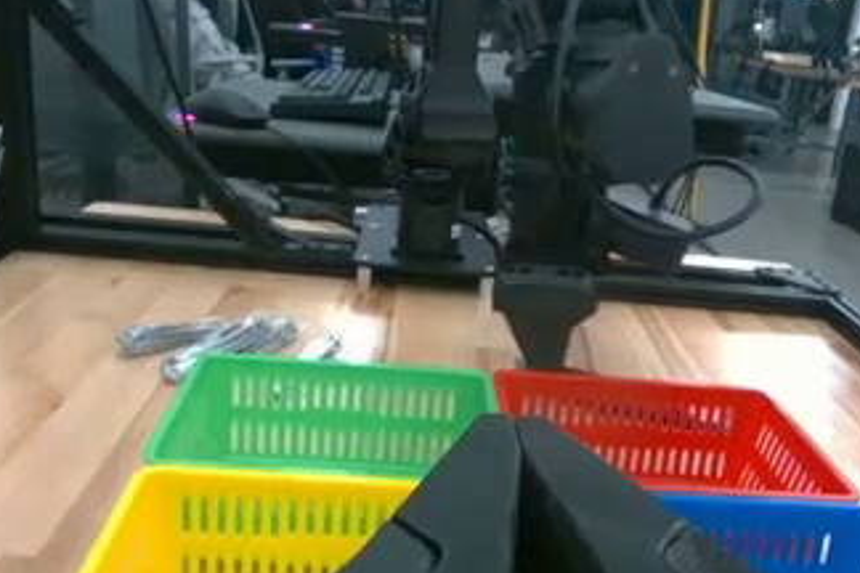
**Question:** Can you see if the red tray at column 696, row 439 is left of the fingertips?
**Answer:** Nope

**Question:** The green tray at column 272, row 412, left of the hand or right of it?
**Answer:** left

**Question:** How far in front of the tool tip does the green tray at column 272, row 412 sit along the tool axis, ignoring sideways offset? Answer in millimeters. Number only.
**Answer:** 306

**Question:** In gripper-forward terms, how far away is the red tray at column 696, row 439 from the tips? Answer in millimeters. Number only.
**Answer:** 318

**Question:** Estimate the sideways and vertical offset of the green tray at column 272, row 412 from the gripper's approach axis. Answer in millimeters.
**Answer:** 102 to the left, 158 down

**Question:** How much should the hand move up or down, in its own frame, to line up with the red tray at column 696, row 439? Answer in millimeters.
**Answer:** 180 down

